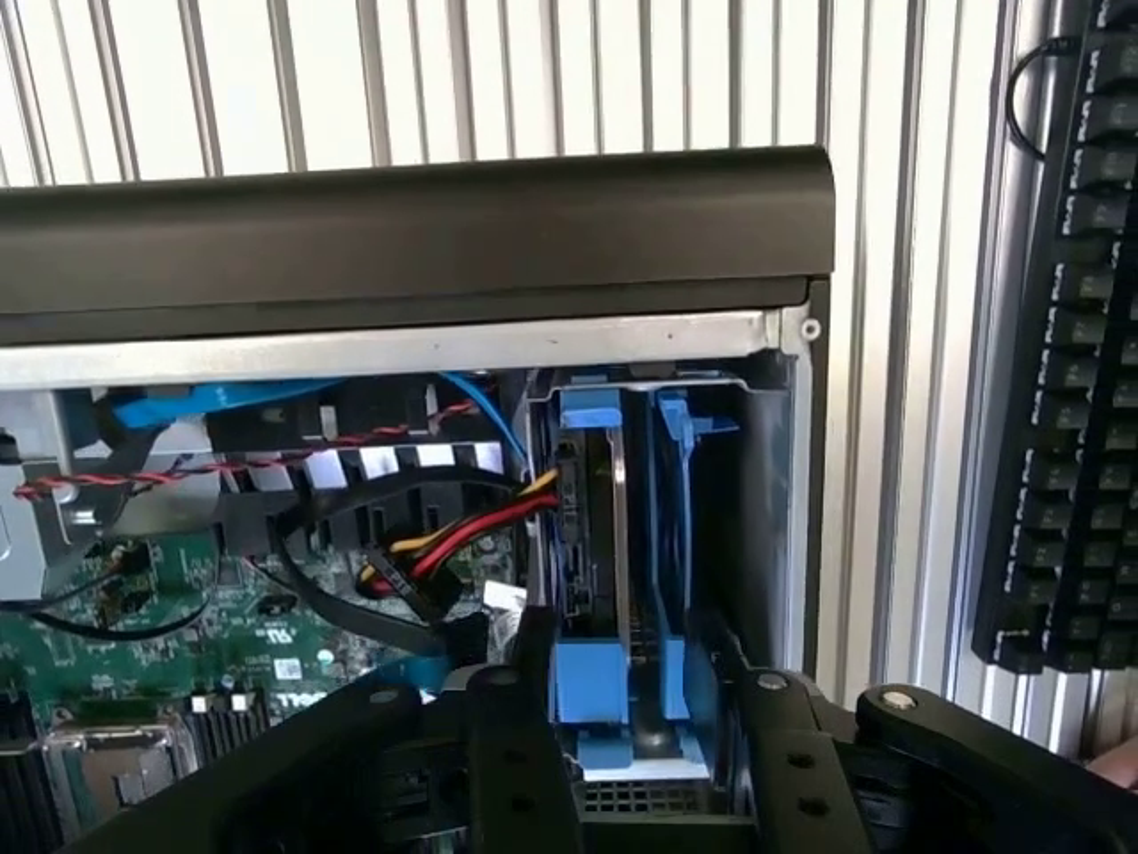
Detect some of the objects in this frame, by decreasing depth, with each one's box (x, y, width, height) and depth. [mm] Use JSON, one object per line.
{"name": "green motherboard", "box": [0, 532, 514, 199], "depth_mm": 360}
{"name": "black keyboard", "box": [973, 0, 165, 673], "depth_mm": 340}
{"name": "red black twisted wire", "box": [12, 400, 465, 100], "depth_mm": 191}
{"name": "blue flat cable", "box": [114, 377, 227, 52], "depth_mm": 183}

